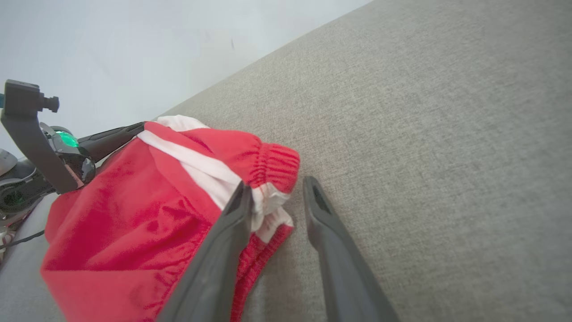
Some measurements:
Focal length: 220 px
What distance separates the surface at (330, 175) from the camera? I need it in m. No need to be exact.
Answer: 0.12 m
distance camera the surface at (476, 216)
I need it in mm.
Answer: 84 mm
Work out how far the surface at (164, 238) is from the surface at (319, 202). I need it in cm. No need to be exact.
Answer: 10 cm
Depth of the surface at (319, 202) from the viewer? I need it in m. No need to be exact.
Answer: 0.10 m
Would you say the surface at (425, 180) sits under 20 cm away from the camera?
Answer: Yep
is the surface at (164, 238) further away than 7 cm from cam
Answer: Yep
